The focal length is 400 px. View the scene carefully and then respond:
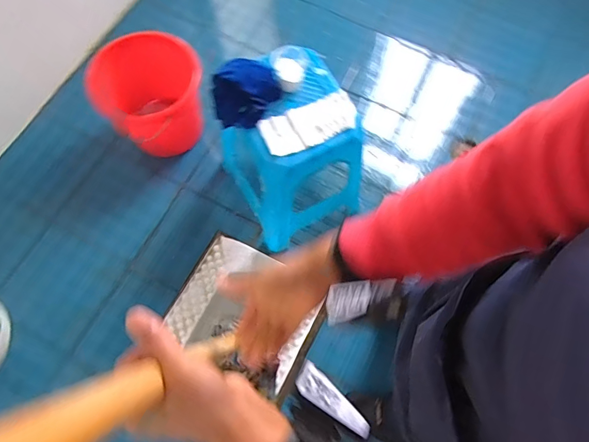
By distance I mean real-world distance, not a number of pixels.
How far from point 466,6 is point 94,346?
1.773 metres

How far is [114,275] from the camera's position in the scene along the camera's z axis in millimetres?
1215

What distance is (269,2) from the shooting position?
1.568 m

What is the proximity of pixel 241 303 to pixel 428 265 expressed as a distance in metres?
0.942

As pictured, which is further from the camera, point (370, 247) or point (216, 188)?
point (216, 188)

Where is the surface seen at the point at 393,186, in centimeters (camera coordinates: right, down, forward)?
(33.7, -11.9, 137.6)

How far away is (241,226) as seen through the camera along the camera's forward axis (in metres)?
1.285

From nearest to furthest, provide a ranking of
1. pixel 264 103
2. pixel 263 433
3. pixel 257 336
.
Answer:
pixel 263 433, pixel 257 336, pixel 264 103

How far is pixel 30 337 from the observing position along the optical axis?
1.135 metres

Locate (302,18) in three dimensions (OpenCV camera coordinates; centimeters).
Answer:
(3.2, -77.8, 154.7)

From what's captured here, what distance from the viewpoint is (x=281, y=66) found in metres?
0.868

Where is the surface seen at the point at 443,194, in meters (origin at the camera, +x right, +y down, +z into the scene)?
(0.125, -0.022, 0.338)

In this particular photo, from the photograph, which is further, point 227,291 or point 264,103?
point 227,291

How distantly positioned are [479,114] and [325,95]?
739mm

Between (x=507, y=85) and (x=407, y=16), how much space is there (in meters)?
0.455

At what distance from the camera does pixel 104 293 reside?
1.183 meters

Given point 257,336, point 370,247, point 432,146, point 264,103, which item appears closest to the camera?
point 370,247

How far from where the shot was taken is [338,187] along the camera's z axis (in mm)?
1296

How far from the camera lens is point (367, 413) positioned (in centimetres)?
105.4

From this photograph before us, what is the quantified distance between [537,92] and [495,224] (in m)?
1.367

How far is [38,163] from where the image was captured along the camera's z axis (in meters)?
1.386

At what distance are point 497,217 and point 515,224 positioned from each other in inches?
0.55
